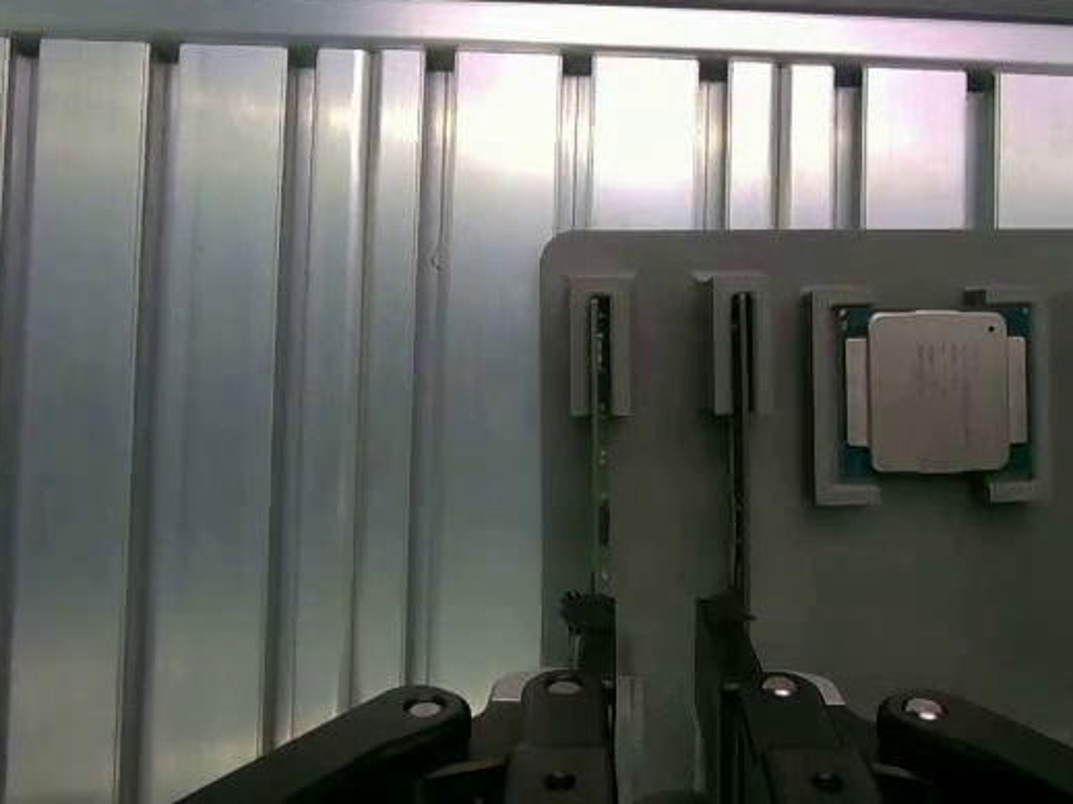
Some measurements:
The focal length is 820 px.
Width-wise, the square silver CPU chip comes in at 37 millimeters.
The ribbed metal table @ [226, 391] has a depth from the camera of 230 millimeters.
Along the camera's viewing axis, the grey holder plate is 226 millimeters out.
